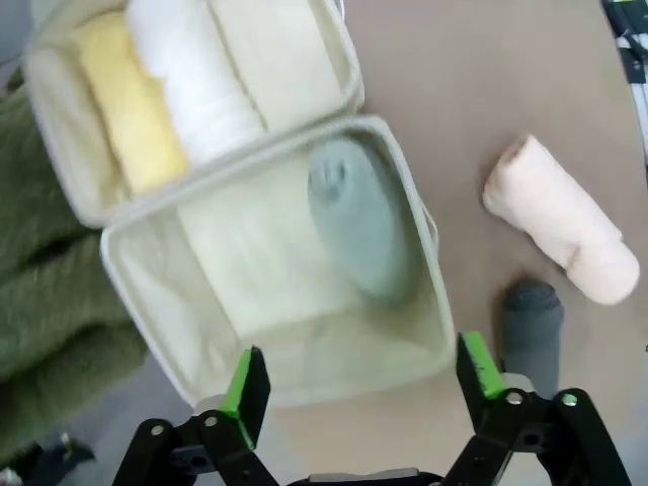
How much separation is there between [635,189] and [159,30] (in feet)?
1.83

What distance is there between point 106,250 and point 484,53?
1.396 ft

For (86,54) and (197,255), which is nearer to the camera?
(86,54)

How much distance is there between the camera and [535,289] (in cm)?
35.3

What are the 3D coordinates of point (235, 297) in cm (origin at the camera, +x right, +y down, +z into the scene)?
(-10.8, 6.3, 44.8)

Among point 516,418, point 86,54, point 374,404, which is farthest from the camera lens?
point 374,404

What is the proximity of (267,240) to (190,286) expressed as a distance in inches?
4.15

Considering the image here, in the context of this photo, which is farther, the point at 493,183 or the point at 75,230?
the point at 75,230

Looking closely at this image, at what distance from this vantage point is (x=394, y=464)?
526mm

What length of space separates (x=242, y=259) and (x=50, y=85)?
300 mm

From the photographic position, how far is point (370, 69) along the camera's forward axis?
34.5cm

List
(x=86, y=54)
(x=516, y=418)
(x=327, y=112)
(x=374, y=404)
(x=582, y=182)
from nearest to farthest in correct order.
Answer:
(x=516, y=418), (x=327, y=112), (x=86, y=54), (x=582, y=182), (x=374, y=404)

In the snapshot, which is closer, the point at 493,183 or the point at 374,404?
the point at 493,183

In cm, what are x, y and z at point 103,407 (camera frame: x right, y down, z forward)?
(-144.4, 106.7, 197.3)

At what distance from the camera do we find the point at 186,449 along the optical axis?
3.40 inches

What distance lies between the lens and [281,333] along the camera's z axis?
1.430 ft

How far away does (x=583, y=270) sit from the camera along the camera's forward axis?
0.31 meters

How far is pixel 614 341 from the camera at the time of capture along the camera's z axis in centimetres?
39.9

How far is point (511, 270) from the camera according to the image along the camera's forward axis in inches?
15.49

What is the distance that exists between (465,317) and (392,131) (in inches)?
9.36

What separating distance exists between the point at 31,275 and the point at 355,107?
1.217 feet

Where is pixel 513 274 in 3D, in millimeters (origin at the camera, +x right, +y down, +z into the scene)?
(228, 34, 395)

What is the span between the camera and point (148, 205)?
0.28 m
